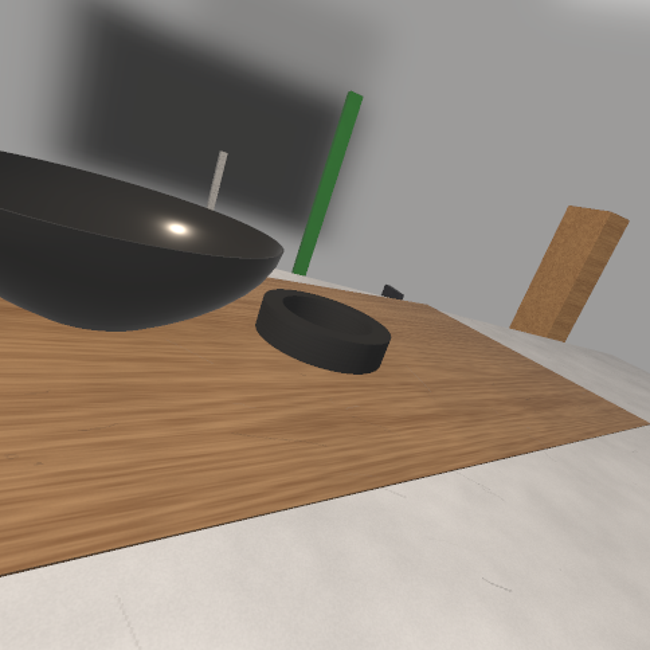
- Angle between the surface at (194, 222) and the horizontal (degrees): 67
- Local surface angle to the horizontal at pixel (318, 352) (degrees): 90
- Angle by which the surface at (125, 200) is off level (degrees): 67
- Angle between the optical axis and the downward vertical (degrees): 73
